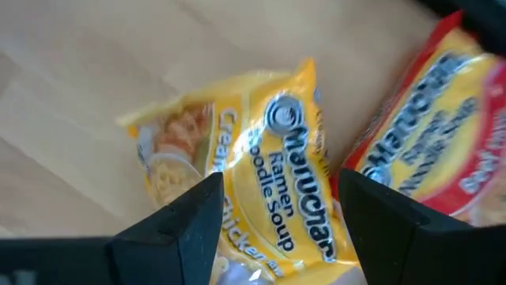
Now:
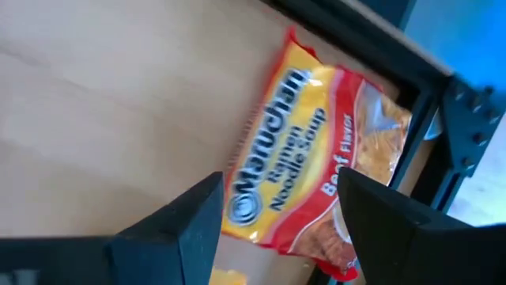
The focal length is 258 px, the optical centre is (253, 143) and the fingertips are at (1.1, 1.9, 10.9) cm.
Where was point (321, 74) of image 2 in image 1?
[479, 62]
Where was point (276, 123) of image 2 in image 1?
[422, 104]
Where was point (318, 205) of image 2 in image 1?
[453, 200]
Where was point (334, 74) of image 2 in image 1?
[494, 65]
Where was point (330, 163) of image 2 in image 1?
[474, 157]
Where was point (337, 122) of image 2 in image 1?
[489, 114]
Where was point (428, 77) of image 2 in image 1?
out of view
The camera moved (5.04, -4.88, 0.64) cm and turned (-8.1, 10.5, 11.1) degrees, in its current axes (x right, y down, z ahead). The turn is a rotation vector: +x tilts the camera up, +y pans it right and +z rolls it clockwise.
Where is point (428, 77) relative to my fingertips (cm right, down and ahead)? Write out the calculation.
Same point in image 1: out of view, so can't triangulate
Estimated depth: about 16.6 cm
Right of the camera: about 11.4 cm
Down from the camera: about -4.3 cm
Offset = (right, down, depth) - fingertips = (11.4, -4.3, 16.6) - (1.1, 1.9, 10.9) = (10.3, -6.2, 5.7) cm
Between the fingers? no
